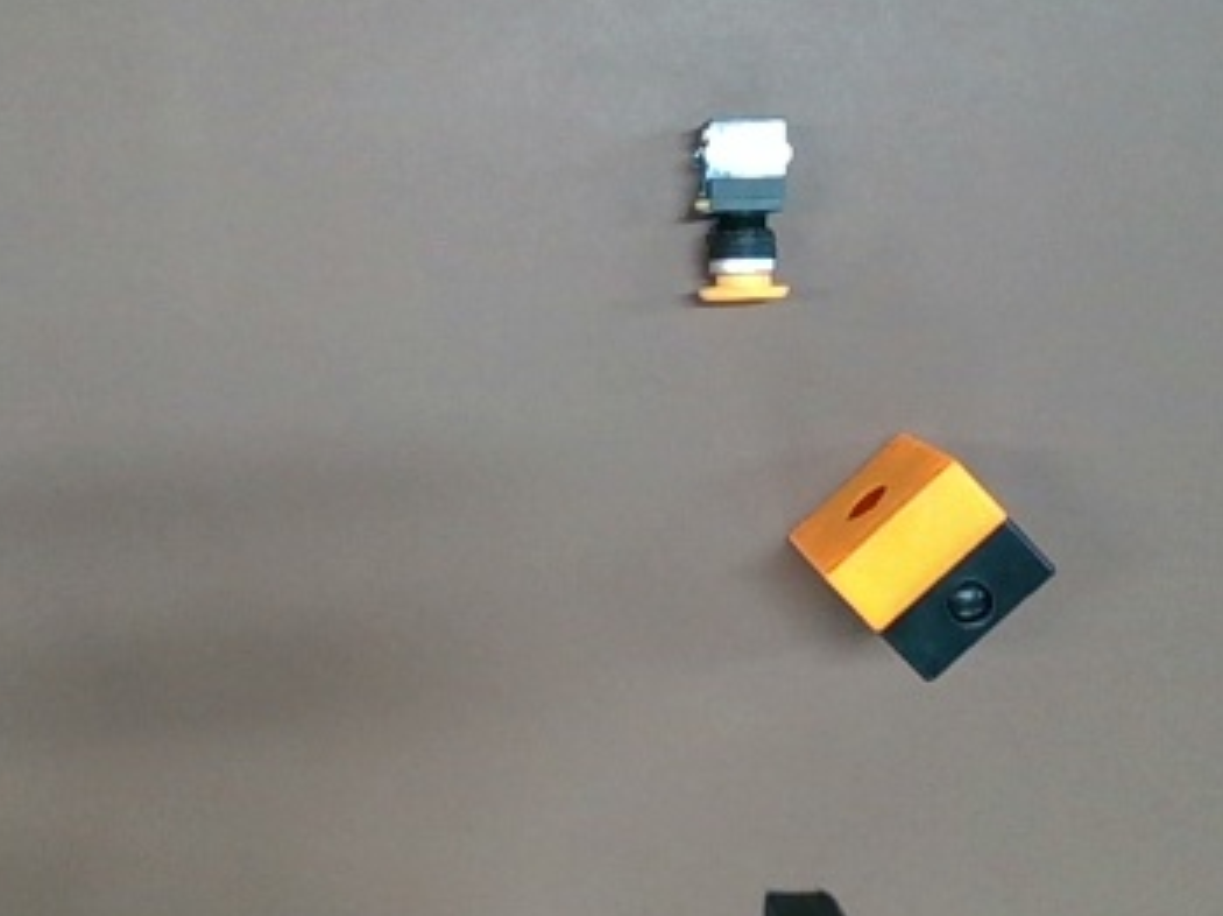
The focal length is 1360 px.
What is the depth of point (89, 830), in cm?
66.3
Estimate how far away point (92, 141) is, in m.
0.611
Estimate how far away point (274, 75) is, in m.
0.604
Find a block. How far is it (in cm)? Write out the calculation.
Pixel: (917, 547)
Edges: (853, 478), (991, 627)
Size in pixels = √((991 - 853)² + (627 - 478)²) = 203 px
Real size ≈ 8.8 cm
Depth = focal length × real size / size in pixels = 1360 × 8.8 / 203 = 59.0 cm
